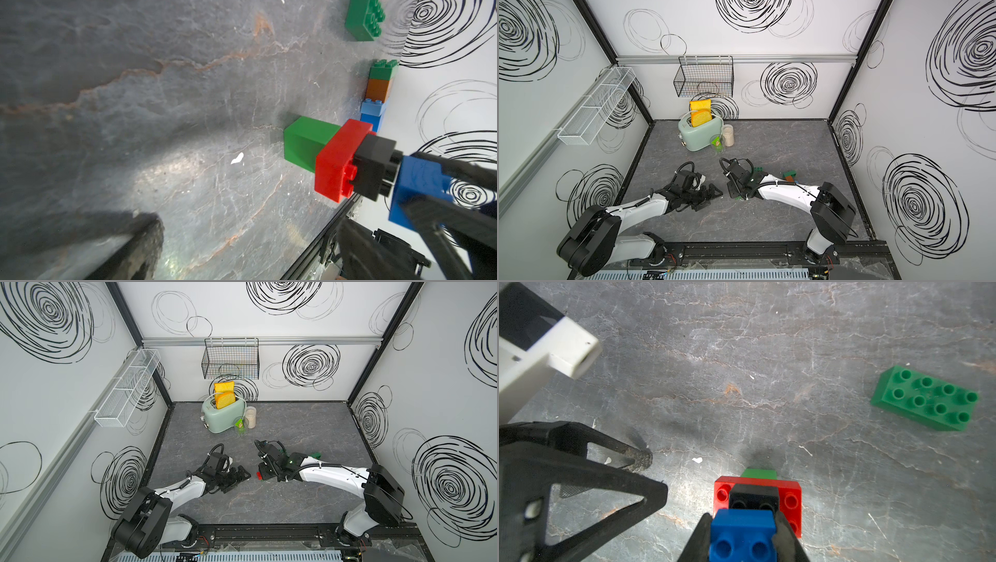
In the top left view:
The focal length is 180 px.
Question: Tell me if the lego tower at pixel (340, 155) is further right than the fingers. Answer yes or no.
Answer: yes

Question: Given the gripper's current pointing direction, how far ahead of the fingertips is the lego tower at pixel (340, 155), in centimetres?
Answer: It's 4.2 centimetres.

